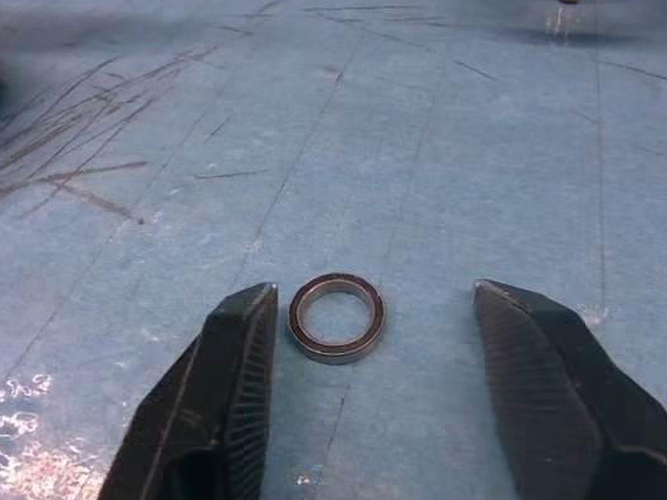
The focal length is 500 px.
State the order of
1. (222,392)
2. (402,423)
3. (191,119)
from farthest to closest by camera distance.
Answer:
(191,119) > (402,423) > (222,392)

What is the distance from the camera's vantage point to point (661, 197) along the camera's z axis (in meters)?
0.132

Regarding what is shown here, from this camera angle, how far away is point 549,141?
0.149 m

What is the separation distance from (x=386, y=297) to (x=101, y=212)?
8.3 cm

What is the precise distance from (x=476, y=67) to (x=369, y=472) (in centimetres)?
14.4

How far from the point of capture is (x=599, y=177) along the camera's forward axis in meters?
0.138

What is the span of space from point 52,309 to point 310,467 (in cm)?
7.3

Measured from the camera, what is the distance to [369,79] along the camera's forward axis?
176mm

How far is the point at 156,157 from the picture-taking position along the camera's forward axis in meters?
0.151

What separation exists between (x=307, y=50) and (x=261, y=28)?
0.028 meters

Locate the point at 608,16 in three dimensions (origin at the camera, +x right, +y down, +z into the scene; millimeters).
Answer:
(106, -90, 192)

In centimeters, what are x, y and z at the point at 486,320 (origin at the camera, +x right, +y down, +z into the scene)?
(3.1, 1.5, 10.3)

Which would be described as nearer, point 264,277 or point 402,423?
point 402,423

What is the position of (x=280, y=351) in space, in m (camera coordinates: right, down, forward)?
(-0.011, 0.022, 0.107)

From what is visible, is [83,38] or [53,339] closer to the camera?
[53,339]

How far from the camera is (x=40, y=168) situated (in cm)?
15.0

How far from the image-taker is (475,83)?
171 mm

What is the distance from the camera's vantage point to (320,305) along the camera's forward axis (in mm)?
113

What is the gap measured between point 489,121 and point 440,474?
0.359ft

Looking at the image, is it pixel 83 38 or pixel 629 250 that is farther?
pixel 83 38

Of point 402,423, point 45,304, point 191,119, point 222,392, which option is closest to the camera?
point 222,392

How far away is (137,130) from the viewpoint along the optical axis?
0.161 meters

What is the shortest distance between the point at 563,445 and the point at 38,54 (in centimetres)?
22.9
